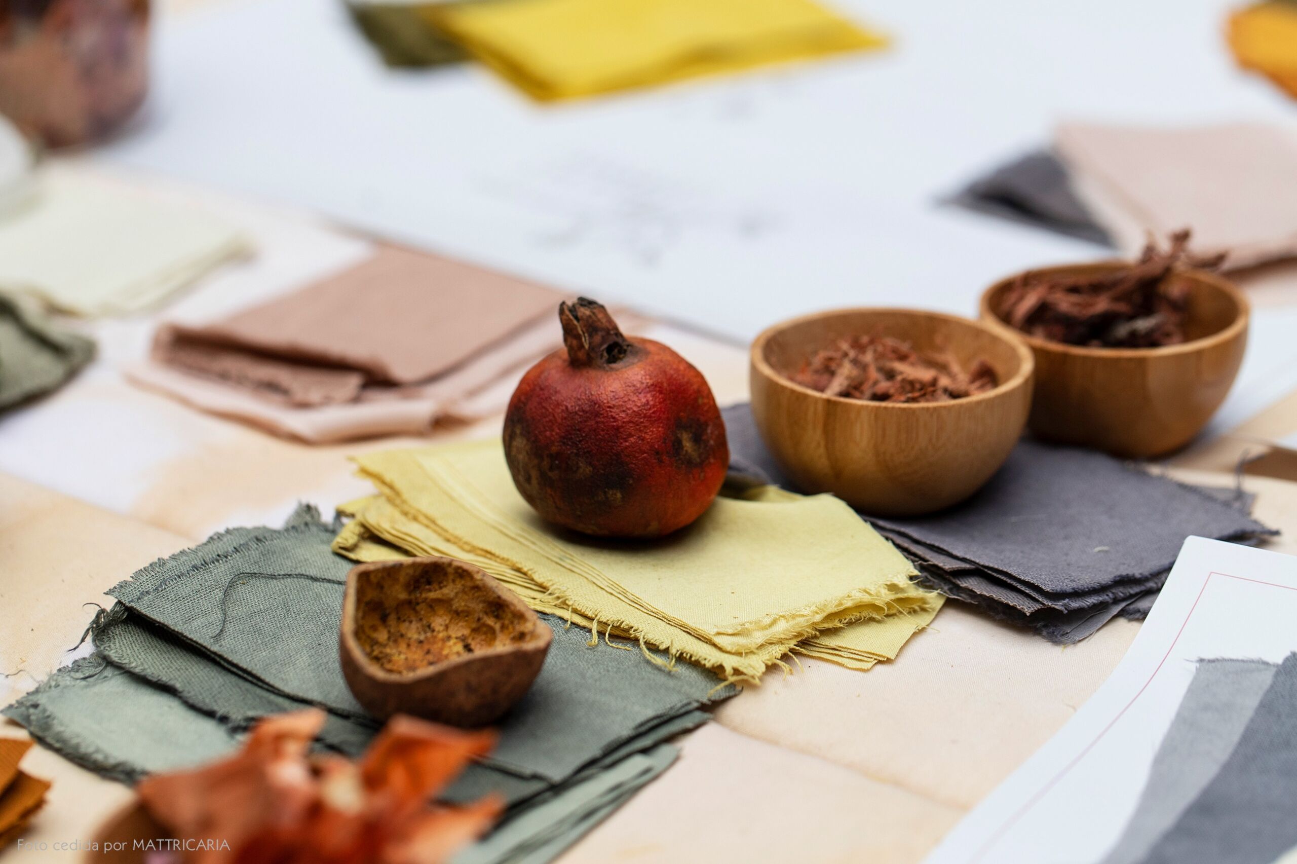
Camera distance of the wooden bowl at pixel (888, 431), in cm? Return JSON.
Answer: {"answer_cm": 63.3}
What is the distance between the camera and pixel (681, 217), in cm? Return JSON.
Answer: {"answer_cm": 100.1}
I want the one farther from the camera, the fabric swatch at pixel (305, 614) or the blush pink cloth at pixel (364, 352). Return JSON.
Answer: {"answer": "blush pink cloth"}
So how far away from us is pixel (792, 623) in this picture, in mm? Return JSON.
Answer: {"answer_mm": 601}
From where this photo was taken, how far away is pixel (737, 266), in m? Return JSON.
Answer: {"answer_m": 0.931}
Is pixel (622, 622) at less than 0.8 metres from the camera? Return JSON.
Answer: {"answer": true}
